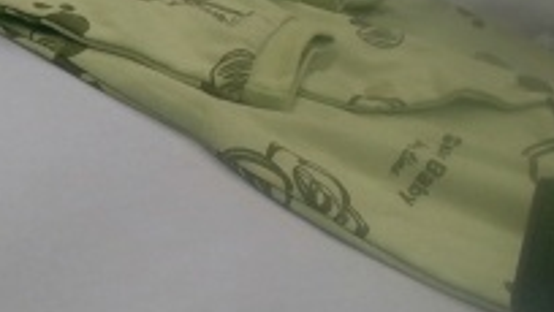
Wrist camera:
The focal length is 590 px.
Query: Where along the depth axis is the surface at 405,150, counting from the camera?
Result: 23.8 centimeters
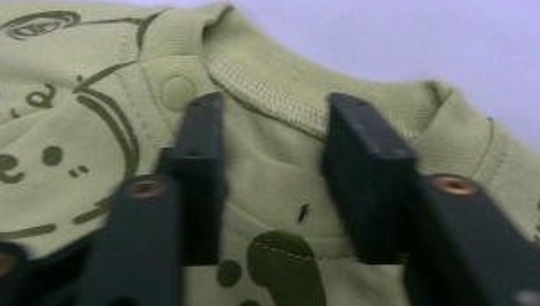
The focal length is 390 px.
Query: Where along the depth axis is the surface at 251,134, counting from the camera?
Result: 9.9 centimeters
